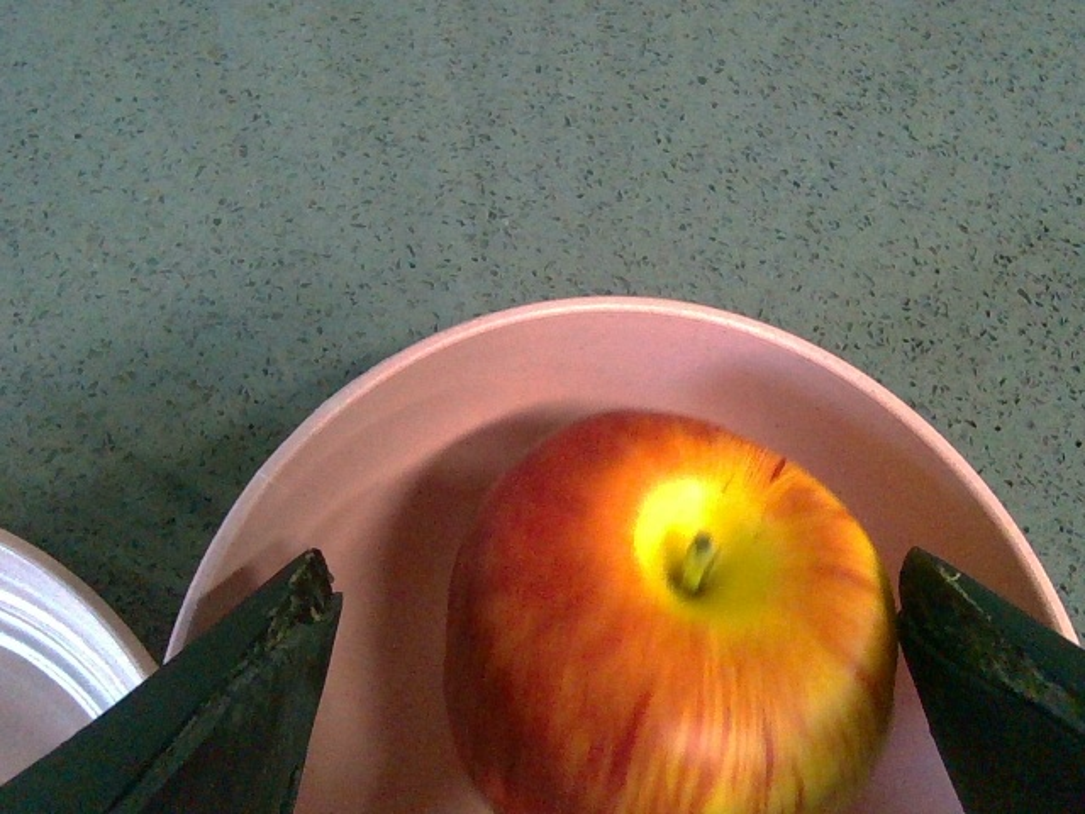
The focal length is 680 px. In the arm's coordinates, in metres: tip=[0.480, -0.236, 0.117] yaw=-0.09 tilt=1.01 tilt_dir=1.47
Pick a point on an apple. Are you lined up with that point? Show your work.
Apple: pixel (670, 619)
Where the gripper would land if lowered straight down: (601, 558)
Offset right in the image ~ 0.007 m
Offset up in the image ~ -0.011 m
Image right, in the arm's axes = (cos(yaw), sin(yaw)) = (cos(-0.09), sin(-0.09)) = (0.996, -0.090)
Image up, in the arm's axes = (-sin(yaw), cos(yaw)) = (0.090, 0.996)
Move = offset right * image right + offset up * image up = 0.007 * (0.996, -0.090) + (-0.011) * (0.090, 0.996) = (0.006, -0.012) m
Target = tip + move = (0.480, -0.236) + (0.006, -0.012) = (0.486, -0.248) m
Length of the move = sqrt(0.006**2 + (-0.012)**2) = 0.013 m
Lined up (within 0.02 m)? 0.013 < 0.02, so yes
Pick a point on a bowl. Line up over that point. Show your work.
Bowl: pixel (409, 441)
Where the gripper would land if lowered straight down: (601, 558)
Offset right in the image ~ -0.033 m
Offset up in the image ~ 0.026 m
Image right, in the arm's axes = (cos(yaw), sin(yaw)) = (cos(-0.09), sin(-0.09)) = (0.996, -0.090)
Image up, in the arm's axes = (-sin(yaw), cos(yaw)) = (0.090, 0.996)
Move = offset right * image right + offset up * image up = -0.033 * (0.996, -0.090) + 0.026 * (0.090, 0.996) = (-0.031, 0.029) m
Target = tip + move = (0.480, -0.236) + (-0.031, 0.029) = (0.449, -0.207) m
Length of the move = sqrt((-0.031)**2 + 0.029**2) = 0.042 m
Already lined up (within 0.02 m)? 0.042 >= 0.02, so no
